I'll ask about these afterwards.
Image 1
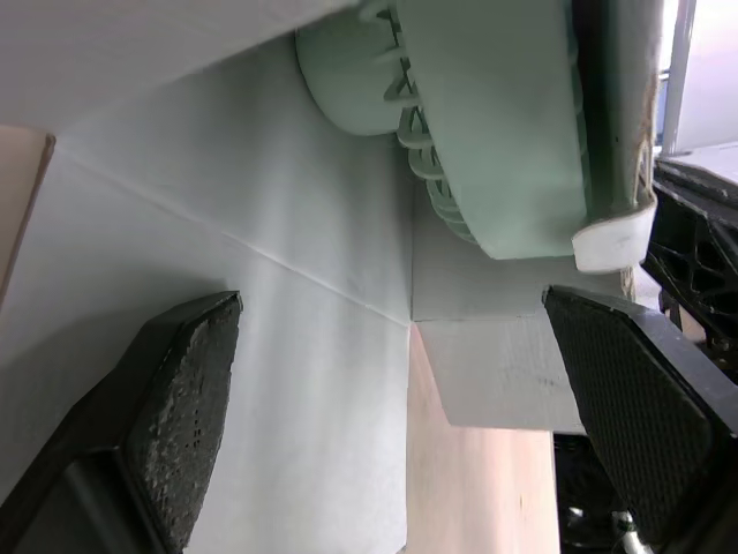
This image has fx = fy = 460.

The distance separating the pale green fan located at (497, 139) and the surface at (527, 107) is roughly 0.3 inches.
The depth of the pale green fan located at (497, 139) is 2.9 inches.
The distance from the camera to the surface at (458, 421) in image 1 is 8.3 inches.
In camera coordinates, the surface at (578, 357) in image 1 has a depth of 3.4 inches.
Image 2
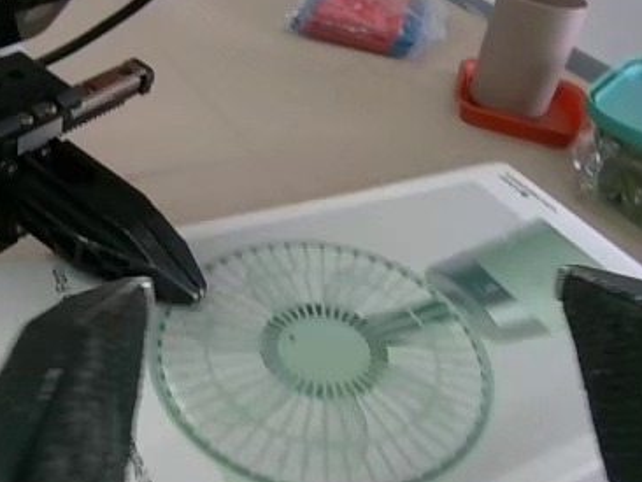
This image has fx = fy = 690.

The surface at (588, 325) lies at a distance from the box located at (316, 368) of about 5.3 inches.
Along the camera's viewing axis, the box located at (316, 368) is 8.7 inches out.
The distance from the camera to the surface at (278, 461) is 7.6 inches.
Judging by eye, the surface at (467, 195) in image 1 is 3.3 inches from the camera.
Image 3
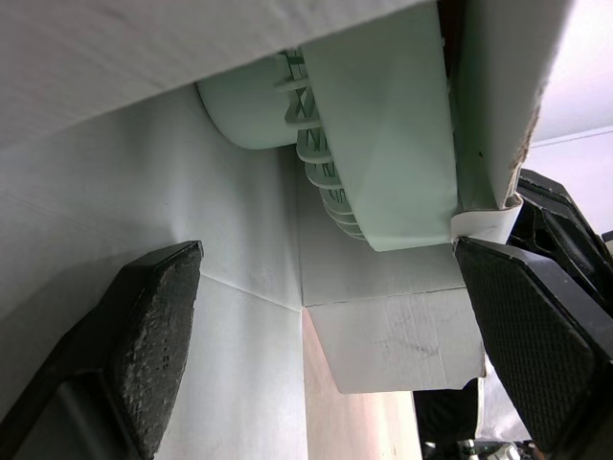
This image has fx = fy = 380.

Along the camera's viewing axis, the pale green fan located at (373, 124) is 3.0 inches out.
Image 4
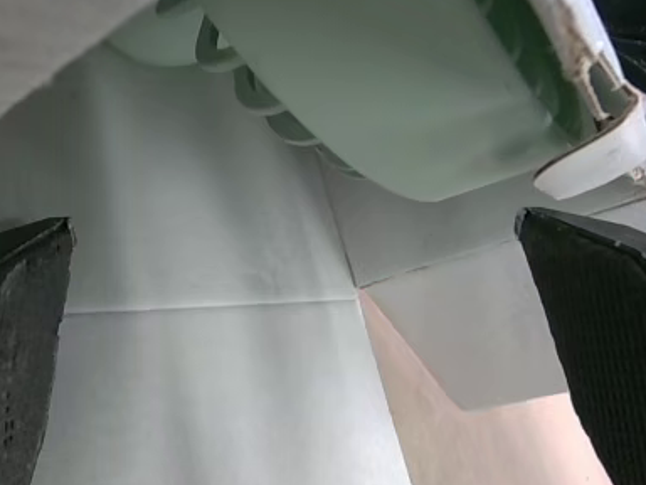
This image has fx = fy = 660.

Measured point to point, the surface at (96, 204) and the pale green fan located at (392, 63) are 2.5 inches apart.
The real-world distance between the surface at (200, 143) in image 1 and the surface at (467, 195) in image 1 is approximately 2.2 inches.
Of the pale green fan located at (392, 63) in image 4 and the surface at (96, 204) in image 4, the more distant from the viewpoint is the surface at (96, 204) in image 4.
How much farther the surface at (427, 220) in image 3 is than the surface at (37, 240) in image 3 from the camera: 1.1 inches.
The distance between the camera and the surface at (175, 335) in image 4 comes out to 4.7 inches.
